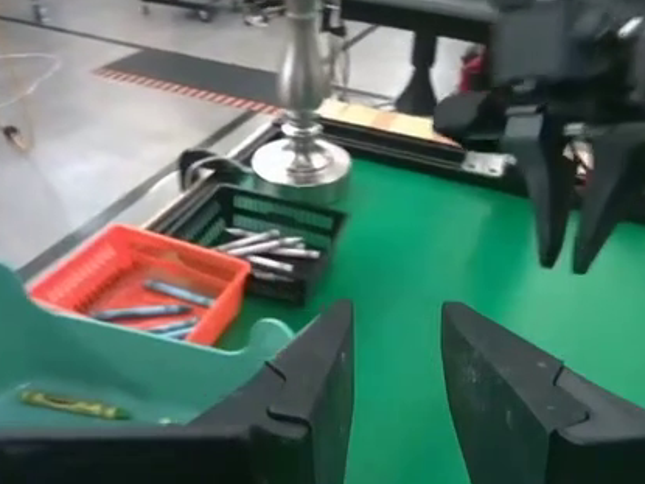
The spot at pixel [627, 105] appears at a camera distance of 251 millimetres.
The range from the camera to the spot at pixel [39, 66] is 3236 millimetres.
The z-distance from the camera to the spot at pixel [83, 16] is 4025 millimetres.
From the viewpoint of this photo, the spot at pixel [443, 21] is 925 millimetres away.
The camera is separated from the spot at pixel [258, 179] by 633 millimetres.
Looking at the spot at pixel [215, 288] and the spot at pixel [274, 38], the camera sits closer to the spot at pixel [215, 288].
